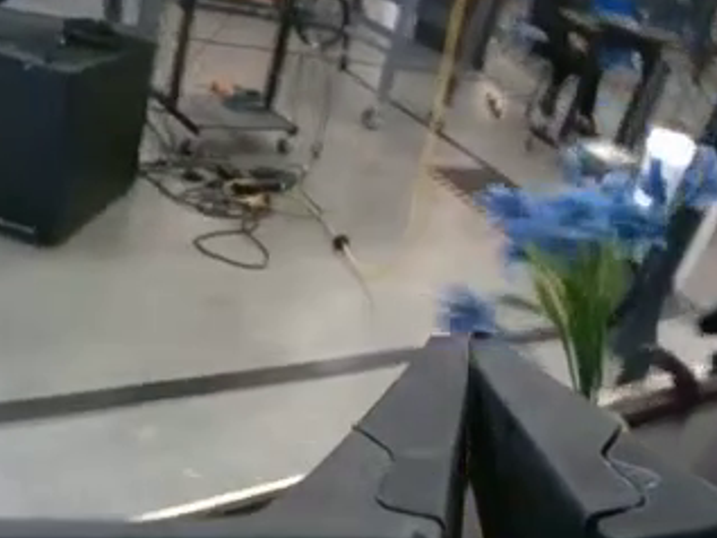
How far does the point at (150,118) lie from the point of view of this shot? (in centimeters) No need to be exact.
345 centimeters
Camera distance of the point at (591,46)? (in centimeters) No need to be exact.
467 centimeters
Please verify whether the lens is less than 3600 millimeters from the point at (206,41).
nope
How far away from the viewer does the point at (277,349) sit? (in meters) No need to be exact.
2.15 meters
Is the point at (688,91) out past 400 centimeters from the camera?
yep
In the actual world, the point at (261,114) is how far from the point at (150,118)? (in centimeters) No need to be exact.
52 centimeters
